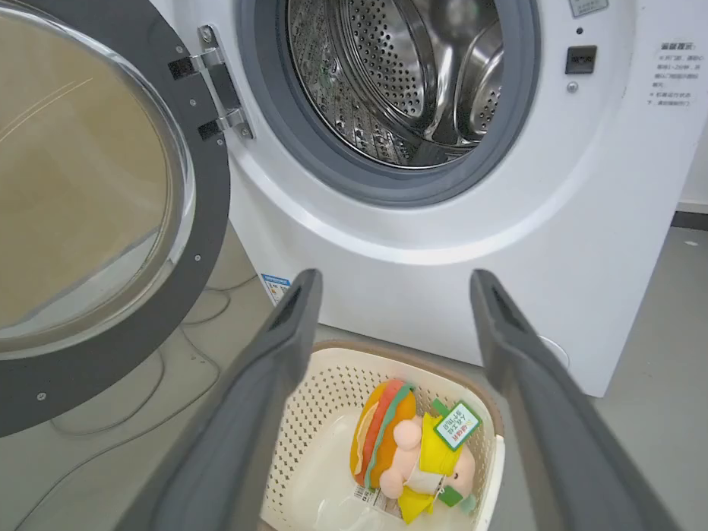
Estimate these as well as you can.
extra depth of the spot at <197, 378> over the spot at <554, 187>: 40.4 cm
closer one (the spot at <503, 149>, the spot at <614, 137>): the spot at <614, 137>
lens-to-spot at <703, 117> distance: 25.6 cm
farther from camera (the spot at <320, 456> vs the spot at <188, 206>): the spot at <320, 456>
